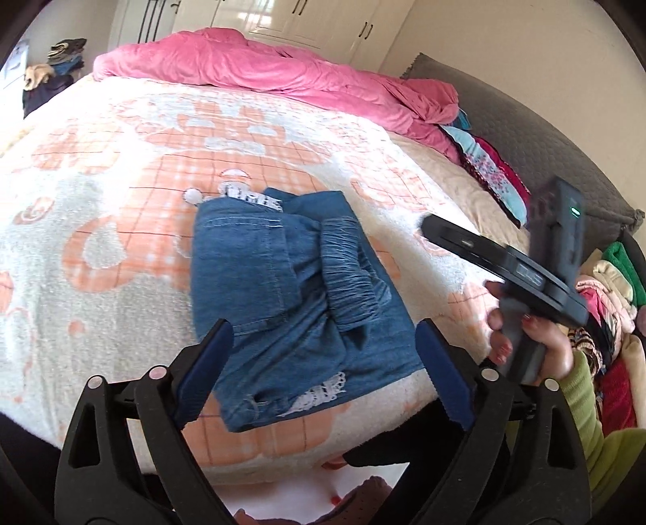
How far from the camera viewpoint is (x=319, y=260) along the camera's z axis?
19.1 cm

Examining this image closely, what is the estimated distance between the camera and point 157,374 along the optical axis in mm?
64

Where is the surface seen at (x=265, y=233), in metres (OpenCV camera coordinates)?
(-0.045, -0.019, 0.192)

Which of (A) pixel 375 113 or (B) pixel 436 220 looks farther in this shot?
(A) pixel 375 113

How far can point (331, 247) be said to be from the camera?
0.192 meters

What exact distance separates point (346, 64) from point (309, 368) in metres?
3.103

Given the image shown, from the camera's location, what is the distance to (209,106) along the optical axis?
0.453 m

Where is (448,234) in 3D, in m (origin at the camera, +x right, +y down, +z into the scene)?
(0.082, -0.015, 0.148)

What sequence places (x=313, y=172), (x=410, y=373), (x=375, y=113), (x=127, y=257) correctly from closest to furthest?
(x=127, y=257)
(x=410, y=373)
(x=313, y=172)
(x=375, y=113)

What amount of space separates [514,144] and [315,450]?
5.540 feet

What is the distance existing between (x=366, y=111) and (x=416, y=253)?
696 mm

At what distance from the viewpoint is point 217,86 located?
599 mm

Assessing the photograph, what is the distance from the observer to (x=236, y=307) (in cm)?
14.8

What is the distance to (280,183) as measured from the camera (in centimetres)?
33.5

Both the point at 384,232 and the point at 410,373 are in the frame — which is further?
the point at 384,232

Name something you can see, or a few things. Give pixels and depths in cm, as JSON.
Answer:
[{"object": "rumpled pink duvet", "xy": [263, 69], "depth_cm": 62.9}]

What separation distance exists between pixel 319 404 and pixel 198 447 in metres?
0.099

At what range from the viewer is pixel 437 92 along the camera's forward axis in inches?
40.46
